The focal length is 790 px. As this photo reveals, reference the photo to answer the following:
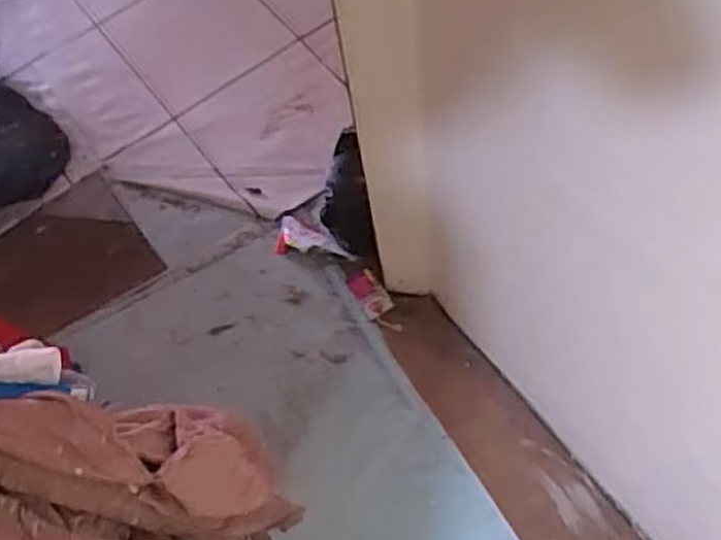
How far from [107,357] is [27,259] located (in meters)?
0.253

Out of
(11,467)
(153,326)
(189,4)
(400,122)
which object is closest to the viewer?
(11,467)

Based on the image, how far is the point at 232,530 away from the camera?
698mm

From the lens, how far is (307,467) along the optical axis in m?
1.165

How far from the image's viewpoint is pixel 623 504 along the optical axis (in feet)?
3.542

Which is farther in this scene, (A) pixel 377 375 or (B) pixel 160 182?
(B) pixel 160 182

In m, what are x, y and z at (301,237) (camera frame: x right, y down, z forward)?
(-0.098, -0.054, 1.315)

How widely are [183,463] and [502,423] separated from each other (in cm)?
66.7

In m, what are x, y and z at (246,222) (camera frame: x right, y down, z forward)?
(-0.197, -0.082, 1.362)

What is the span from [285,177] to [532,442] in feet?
2.050

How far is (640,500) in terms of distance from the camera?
105.0 centimetres

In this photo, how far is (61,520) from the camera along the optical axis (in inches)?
20.88

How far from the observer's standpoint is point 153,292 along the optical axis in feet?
4.349

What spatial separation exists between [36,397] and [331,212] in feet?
2.398

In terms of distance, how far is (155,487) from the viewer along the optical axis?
22.08 inches

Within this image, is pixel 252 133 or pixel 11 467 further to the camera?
pixel 252 133

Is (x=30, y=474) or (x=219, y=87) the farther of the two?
(x=219, y=87)

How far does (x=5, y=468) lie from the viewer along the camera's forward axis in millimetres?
478

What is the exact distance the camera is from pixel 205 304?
1310 mm

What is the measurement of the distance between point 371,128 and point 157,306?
1.802ft

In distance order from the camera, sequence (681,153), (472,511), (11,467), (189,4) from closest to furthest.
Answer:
1. (11,467)
2. (681,153)
3. (472,511)
4. (189,4)

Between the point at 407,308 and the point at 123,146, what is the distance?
25.15 inches

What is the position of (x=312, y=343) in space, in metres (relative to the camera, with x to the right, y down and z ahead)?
(-0.077, 0.117, 1.252)
